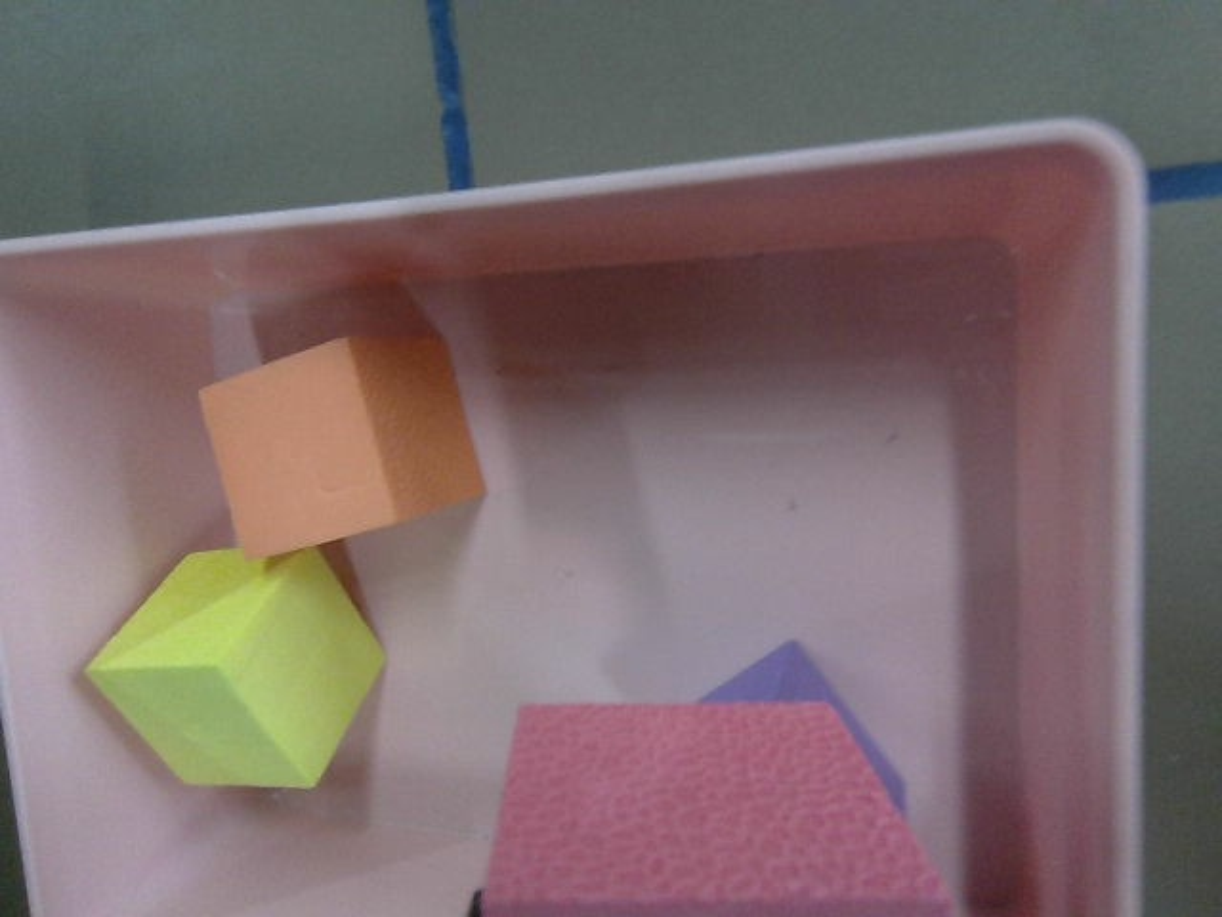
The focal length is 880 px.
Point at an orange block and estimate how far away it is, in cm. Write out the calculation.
Pixel: (340, 440)
Edge pixels: (220, 470), (460, 406)
Size in pixels = sqrt((460 - 220)**2 + (470 - 406)**2) = 248 px
Real size ~ 8.3 cm
Depth = focal length * real size / size in pixels = 880 * 8.3 / 248 = 29.5 cm
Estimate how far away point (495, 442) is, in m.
0.324
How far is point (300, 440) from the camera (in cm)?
28.2
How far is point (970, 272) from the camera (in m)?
0.268
